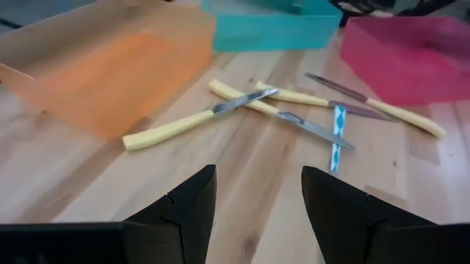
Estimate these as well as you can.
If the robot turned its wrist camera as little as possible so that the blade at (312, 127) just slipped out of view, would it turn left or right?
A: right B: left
B
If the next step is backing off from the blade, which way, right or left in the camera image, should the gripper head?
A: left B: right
A
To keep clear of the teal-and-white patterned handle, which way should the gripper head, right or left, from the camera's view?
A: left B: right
A
